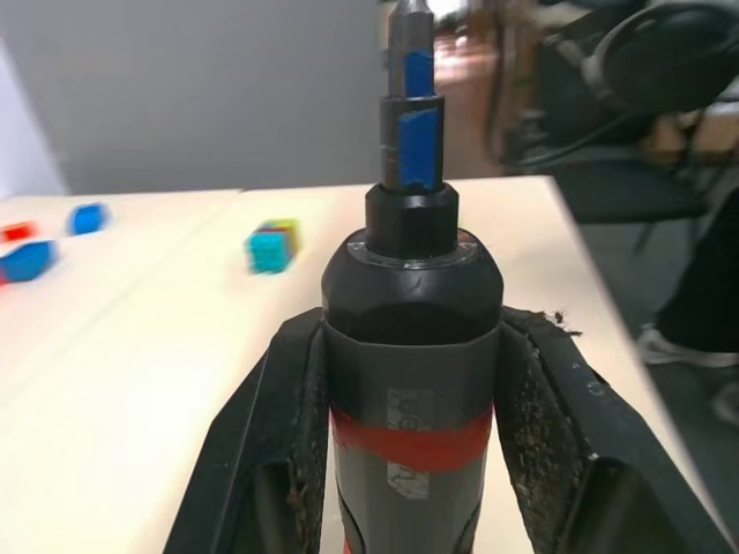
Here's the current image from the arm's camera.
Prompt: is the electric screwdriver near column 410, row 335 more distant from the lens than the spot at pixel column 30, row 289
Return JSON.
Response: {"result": false}

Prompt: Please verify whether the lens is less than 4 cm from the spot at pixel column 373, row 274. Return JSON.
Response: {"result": false}

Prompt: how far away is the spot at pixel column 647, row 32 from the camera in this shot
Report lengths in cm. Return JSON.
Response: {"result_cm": 23.1}

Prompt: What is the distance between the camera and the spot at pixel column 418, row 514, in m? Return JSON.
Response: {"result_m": 0.087}

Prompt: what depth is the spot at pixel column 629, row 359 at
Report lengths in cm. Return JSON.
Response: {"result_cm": 28.3}

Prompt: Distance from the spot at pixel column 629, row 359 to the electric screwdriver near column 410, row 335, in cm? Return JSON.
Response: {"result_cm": 26.3}

